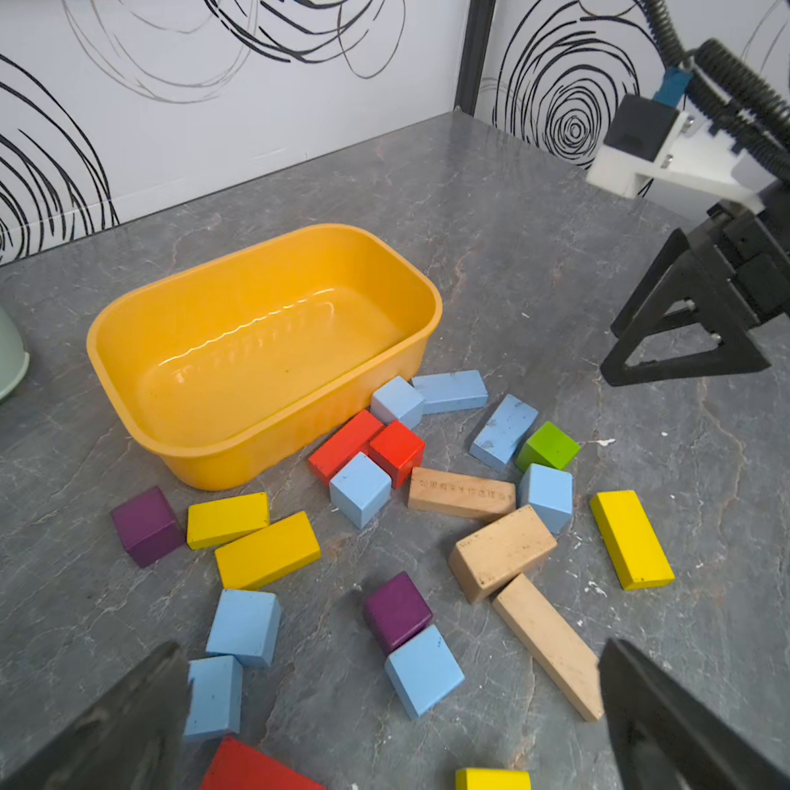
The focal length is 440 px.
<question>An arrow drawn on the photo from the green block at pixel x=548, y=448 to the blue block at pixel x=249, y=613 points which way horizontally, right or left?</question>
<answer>left</answer>
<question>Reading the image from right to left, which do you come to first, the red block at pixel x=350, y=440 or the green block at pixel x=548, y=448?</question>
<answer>the green block</answer>
